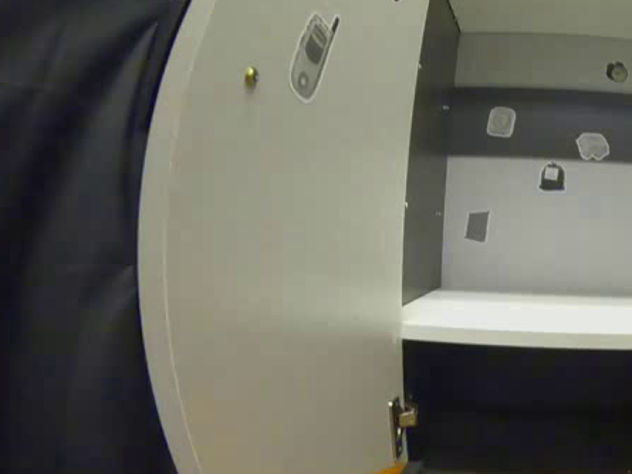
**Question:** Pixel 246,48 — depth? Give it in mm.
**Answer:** 171 mm

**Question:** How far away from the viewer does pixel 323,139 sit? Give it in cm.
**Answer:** 24.3 cm

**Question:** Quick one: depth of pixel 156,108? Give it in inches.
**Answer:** 6.0 in

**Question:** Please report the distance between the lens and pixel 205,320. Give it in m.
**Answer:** 0.163 m

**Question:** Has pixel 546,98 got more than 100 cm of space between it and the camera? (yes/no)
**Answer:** no

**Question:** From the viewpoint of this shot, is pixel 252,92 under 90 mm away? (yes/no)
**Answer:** no

